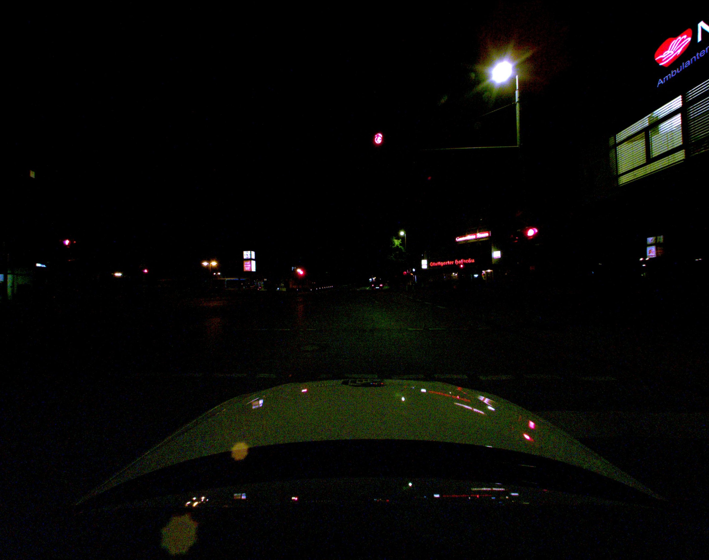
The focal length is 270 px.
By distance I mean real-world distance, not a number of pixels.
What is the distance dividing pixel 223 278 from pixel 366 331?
49030 millimetres

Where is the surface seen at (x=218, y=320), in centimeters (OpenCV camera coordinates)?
(-604, 176, 1138)

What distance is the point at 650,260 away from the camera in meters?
13.4

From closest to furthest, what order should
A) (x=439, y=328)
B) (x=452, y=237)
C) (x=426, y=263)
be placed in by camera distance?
(x=439, y=328)
(x=452, y=237)
(x=426, y=263)

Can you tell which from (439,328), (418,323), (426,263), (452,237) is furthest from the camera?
(426,263)

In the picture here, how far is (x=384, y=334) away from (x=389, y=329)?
77 centimetres

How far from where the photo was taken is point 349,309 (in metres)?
14.1

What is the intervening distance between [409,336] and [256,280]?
50658 millimetres

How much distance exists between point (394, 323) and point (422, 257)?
39075mm

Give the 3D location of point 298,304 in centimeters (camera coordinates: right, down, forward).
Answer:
(-424, 179, 1836)

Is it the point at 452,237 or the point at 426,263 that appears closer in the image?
the point at 452,237

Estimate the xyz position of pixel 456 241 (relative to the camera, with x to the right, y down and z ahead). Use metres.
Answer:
(13.42, -5.00, 36.69)

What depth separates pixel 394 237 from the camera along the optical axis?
124 ft

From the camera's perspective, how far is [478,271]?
36.7 meters

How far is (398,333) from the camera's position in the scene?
24.8 feet

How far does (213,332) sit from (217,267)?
2413 centimetres

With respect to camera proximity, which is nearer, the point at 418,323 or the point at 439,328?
the point at 439,328

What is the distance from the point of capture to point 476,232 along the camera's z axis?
34.7m

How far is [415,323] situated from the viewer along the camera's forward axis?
926cm

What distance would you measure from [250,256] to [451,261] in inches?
1033

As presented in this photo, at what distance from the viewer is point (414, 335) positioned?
7.26 metres

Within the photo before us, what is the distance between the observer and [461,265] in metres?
30.5
